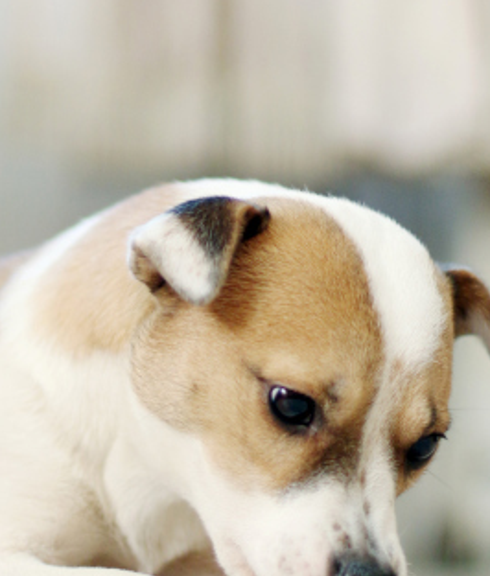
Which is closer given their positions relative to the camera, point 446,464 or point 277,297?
point 277,297

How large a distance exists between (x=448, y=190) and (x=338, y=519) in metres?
2.76

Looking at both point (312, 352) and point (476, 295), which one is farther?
point (476, 295)

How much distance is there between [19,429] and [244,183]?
42 centimetres

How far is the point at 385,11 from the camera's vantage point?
3451 mm

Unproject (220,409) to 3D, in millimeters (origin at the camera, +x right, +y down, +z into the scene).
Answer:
(-25, 124, 1303)

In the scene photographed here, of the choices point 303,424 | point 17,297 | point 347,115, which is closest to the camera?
point 303,424

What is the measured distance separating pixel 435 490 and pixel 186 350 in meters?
2.55

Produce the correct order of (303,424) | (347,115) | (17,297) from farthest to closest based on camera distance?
(347,115) > (17,297) > (303,424)

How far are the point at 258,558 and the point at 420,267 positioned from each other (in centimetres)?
36

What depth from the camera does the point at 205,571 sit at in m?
1.48

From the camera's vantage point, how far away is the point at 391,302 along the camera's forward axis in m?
1.31

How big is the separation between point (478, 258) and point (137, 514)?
7.99 feet

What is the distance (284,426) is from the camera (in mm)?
1258

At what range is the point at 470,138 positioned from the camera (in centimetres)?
340

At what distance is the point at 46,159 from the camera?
12.0 ft

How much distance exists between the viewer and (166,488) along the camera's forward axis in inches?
55.1

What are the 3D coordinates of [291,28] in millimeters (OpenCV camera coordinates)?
(124, -696, 3497)

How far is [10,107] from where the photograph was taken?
3394 millimetres

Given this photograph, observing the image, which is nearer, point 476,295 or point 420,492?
point 476,295

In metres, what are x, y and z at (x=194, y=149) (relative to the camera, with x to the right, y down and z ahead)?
(-0.14, -0.37, 3.41)

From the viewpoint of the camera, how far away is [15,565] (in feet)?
4.29

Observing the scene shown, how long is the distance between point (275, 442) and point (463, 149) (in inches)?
89.7
